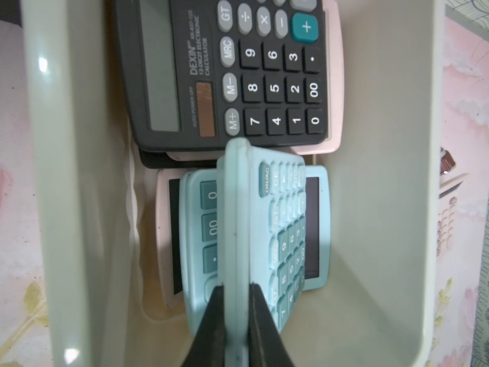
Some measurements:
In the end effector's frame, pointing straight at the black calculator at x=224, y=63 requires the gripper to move up.
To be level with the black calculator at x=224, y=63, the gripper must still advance 3 inches.
